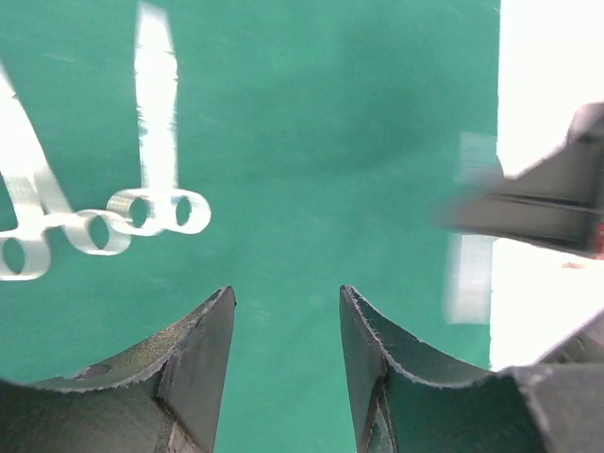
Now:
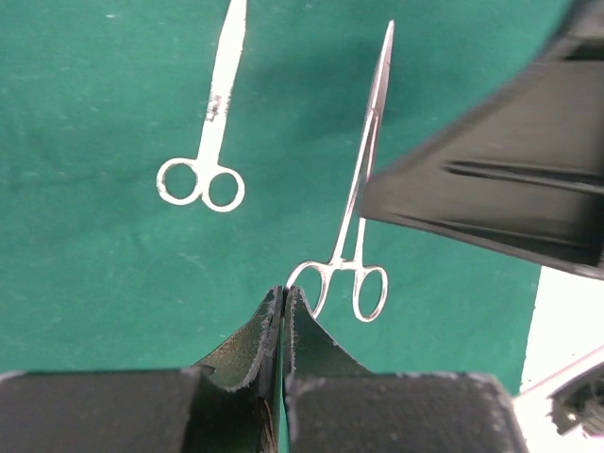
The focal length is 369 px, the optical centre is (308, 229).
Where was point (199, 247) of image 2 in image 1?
[172, 272]
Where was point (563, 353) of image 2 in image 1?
[530, 338]
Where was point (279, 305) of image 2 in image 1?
on the gripper
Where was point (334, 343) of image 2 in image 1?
on the gripper
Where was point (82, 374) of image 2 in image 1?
on the gripper
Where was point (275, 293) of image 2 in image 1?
on the gripper
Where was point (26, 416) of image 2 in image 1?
on the gripper
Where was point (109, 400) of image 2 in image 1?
on the gripper
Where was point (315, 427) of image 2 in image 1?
on the gripper
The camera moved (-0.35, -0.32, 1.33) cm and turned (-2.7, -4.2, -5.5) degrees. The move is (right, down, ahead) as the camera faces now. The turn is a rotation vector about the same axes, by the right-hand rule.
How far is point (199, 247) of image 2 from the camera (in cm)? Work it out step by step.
Same point in image 1: (172, 272)
Lens distortion: small
Without the rotation = (172, 272) rotated by (2.7, 4.2, 5.5) degrees = (200, 242)
Parallax in y = 242 - 247 = -5 px, too small to triangulate
Estimated depth ≈ 24.2 cm
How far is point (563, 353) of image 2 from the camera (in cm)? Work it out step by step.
Same point in image 1: (530, 338)
Lens distortion: small
Without the rotation = (530, 338) rotated by (2.7, 4.2, 5.5) degrees = (554, 347)
Parallax in x = 554 - 563 = -9 px, too small to triangulate
Estimated depth ≈ 44.7 cm
